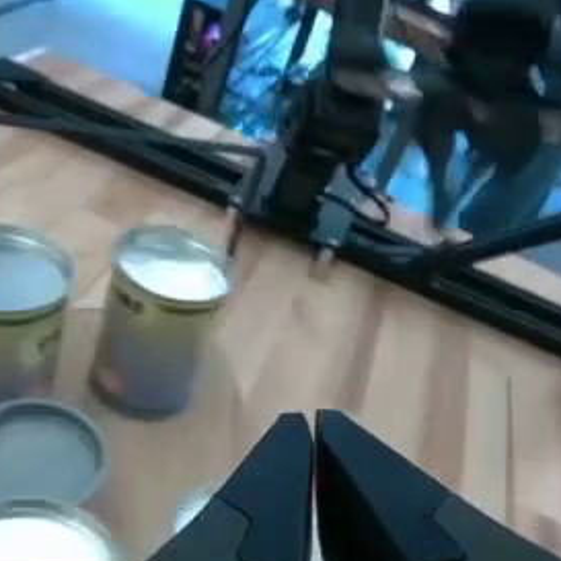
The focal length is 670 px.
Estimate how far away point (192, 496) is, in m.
0.37
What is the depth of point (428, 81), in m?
0.37
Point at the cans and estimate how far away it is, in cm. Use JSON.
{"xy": [167, 319], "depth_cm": 34.9}
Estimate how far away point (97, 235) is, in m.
0.60
